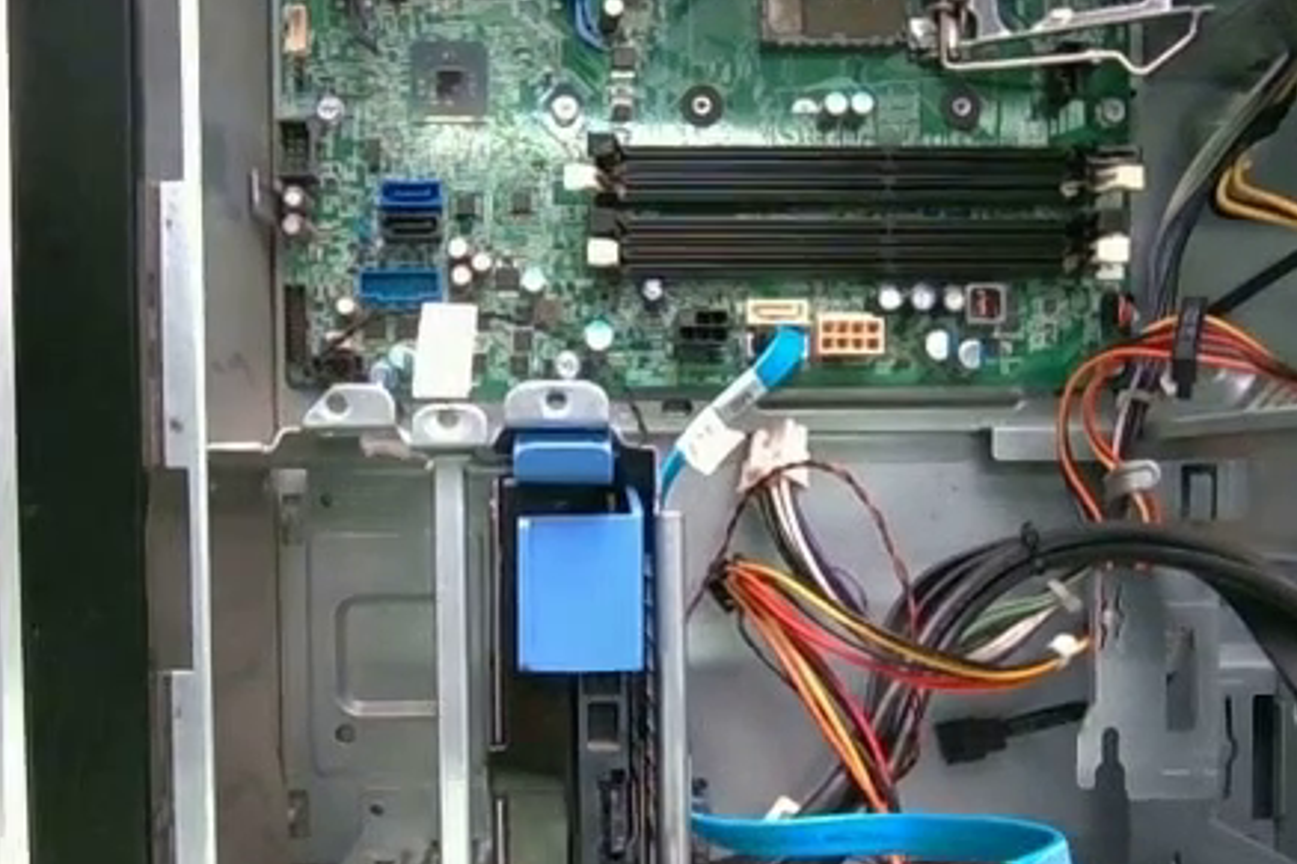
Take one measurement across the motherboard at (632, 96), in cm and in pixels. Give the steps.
Real size ~ 24.2 cm
Opposite edges: (280, 96), (1129, 96)
Apparent size = 1129 - 280 = 849 px
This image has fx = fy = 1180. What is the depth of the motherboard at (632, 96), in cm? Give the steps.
Distance from the camera = focal length * real size / apparent size = 1180 * 24.2 / 849 = 33.6 cm
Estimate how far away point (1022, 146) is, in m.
0.328
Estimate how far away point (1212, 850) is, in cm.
30.4
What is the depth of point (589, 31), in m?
0.320
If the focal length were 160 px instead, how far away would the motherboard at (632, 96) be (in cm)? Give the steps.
Distance from the camera = focal length * real size / apparent size = 160 * 24.2 / 849 = 4.6 cm
